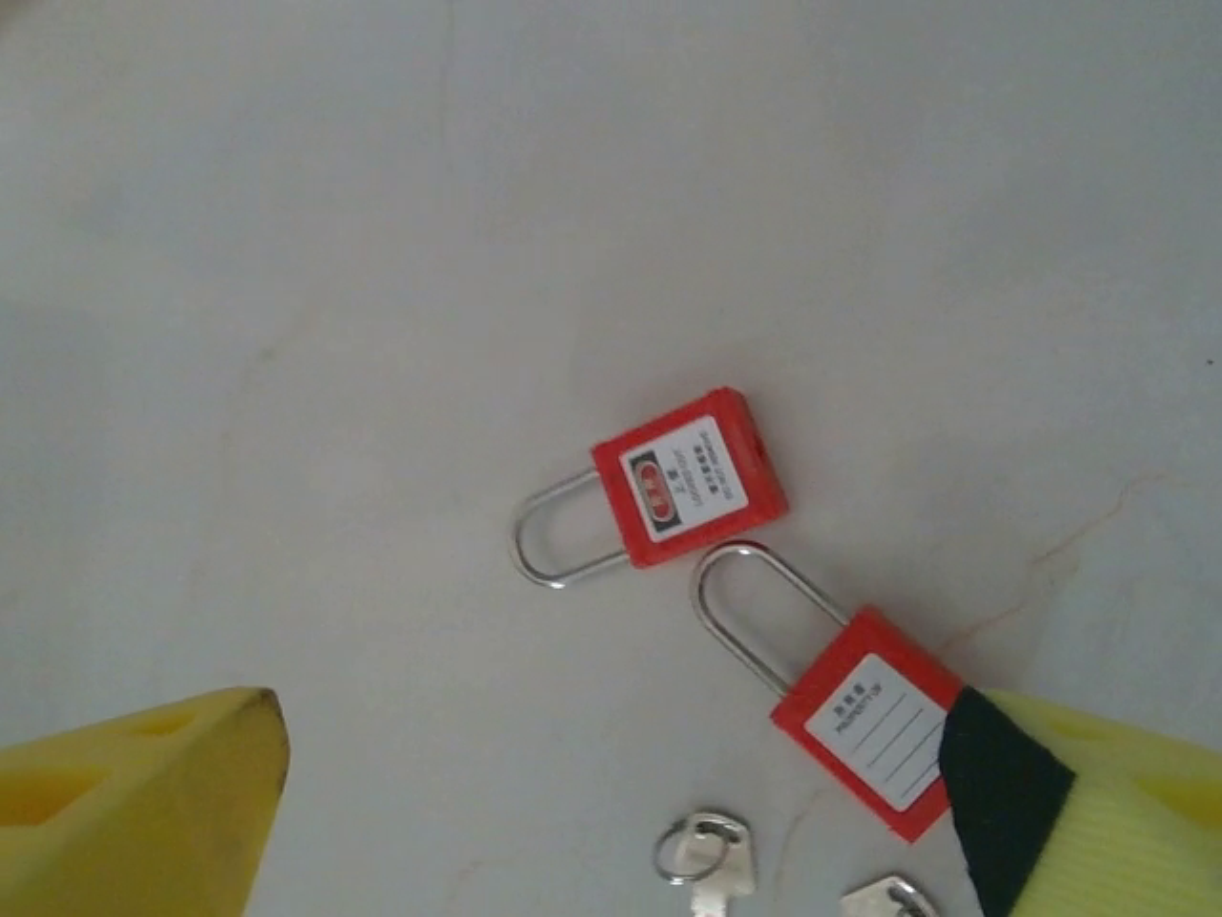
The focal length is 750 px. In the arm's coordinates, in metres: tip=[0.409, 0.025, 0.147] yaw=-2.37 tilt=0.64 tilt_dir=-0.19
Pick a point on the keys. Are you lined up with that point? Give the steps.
Keys: pixel (705, 849)
Where the gripper would land if lowered vertically: (797, 596)
Offset right in the image ≈ -0.028 m
Offset up in the image ≈ -0.079 m
Image right, in the arm's axes = (cos(yaw), sin(yaw)) = (cos(-2.37), sin(-2.37)) = (-0.717, -0.697)
Image up, in the arm's axes = (-sin(yaw), cos(yaw)) = (0.697, -0.717)
Move = offset right * image right + offset up * image up = -0.028 * (-0.717, -0.697) + (-0.079) * (0.697, -0.717) = (-0.035, 0.076) m
New position = tip + move = (0.409, 0.025) + (-0.035, 0.076) = (0.374, 0.101) m
Distance to move = sqrt((-0.035)^2 + 0.076^2) = 0.084 m
Lined up (within 0.02 m)? 0.084 >= 0.02, so no
